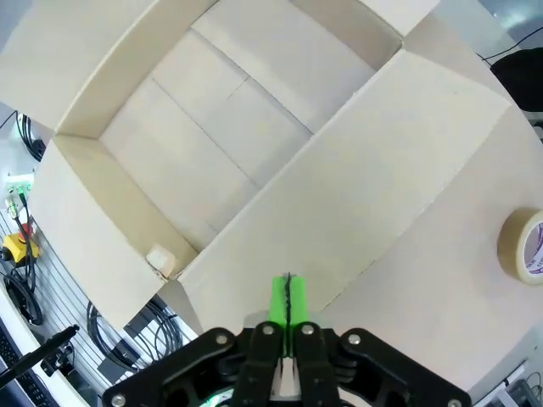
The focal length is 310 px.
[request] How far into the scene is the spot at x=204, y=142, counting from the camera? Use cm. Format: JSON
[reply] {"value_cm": 39.0}
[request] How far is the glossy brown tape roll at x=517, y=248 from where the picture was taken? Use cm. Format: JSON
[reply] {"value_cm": 30.8}
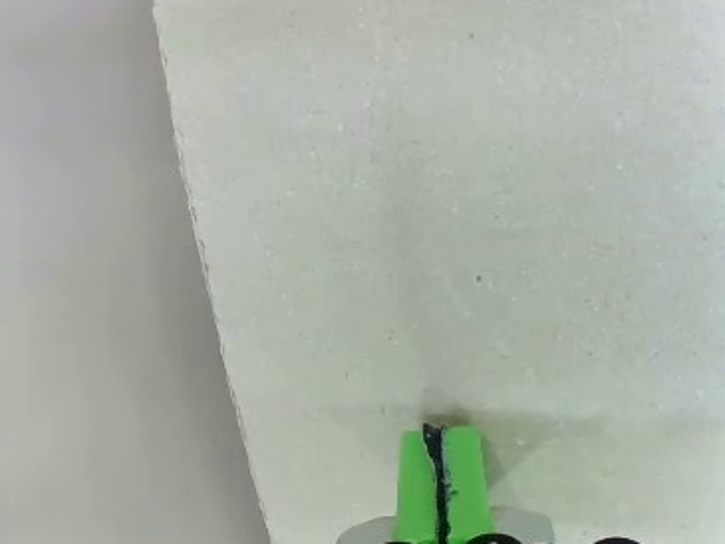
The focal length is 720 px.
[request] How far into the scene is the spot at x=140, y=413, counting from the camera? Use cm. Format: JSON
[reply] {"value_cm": 23.7}
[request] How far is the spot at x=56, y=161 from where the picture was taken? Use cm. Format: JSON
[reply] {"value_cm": 21.5}
